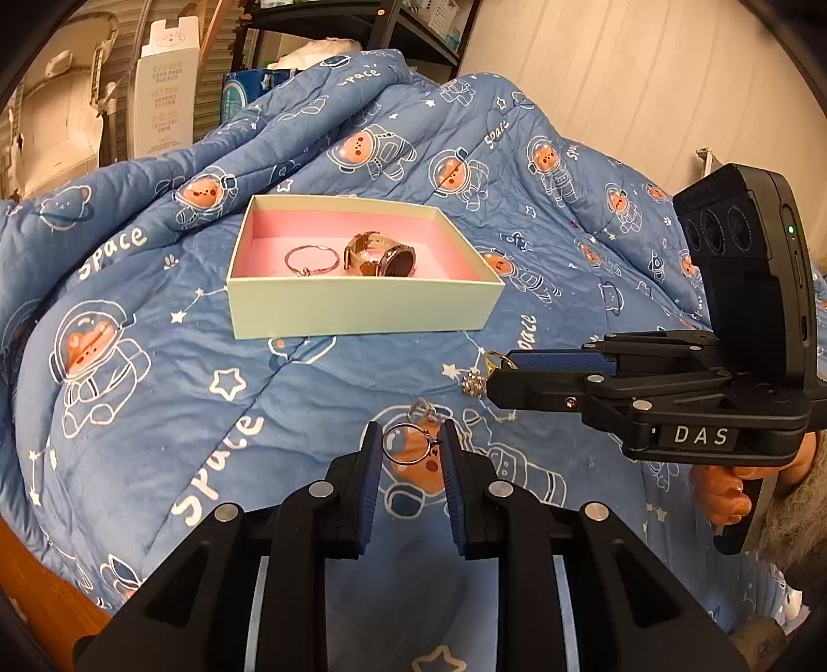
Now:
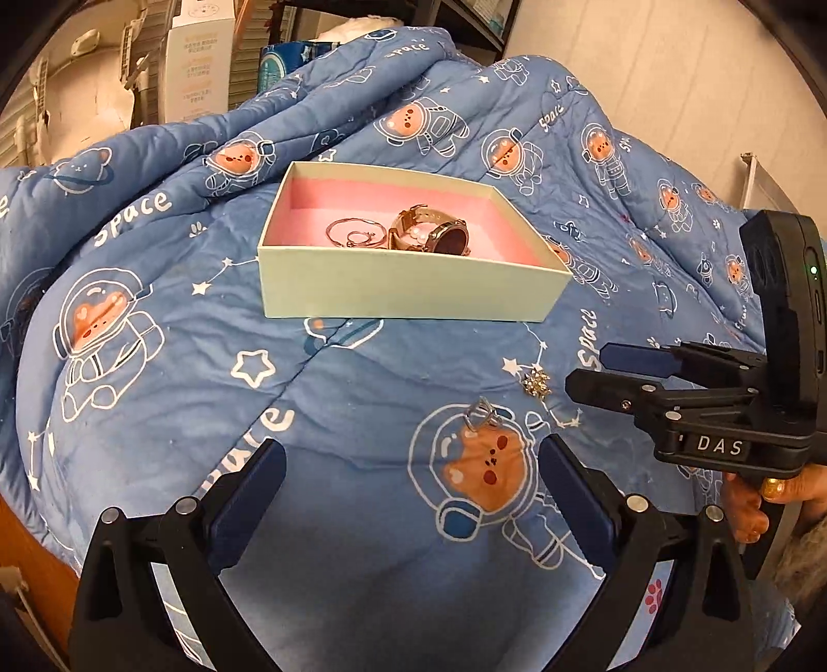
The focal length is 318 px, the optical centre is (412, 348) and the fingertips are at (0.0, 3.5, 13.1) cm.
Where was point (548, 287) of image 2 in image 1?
[485, 298]
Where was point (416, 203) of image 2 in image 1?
[366, 230]
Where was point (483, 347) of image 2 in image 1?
[424, 355]
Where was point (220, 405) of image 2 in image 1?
[201, 415]
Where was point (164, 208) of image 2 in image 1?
[140, 242]
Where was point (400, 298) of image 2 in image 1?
[351, 317]
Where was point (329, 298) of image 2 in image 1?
[289, 321]
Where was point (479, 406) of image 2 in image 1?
[419, 406]
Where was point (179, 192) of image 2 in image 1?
[152, 227]
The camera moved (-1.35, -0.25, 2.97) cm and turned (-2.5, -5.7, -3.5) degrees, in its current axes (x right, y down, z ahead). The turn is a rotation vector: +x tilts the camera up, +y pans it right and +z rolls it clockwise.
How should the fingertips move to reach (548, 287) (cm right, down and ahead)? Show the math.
In image 1: (485, 298)
Lens distortion: too large to triangulate
Depth by eye ≈ 20.2 cm
Right of the camera ≈ 9.4 cm
Down from the camera ≈ -4.2 cm
Offset = (right, down, depth) - fingertips = (9.4, -4.2, 20.2) - (0.0, 3.5, 13.1) = (9.4, -7.7, 7.1) cm
Would closing now pinch that exact spot? no
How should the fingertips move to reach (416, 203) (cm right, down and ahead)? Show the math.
In image 1: (366, 230)
Lens distortion: too large to triangulate
Depth by eye ≈ 28.8 cm
Right of the camera ≈ 0.4 cm
Down from the camera ≈ -14.1 cm
Offset = (right, down, depth) - fingertips = (0.4, -14.1, 28.8) - (0.0, 3.5, 13.1) = (0.4, -17.6, 15.7) cm
Would closing now pinch that exact spot? no
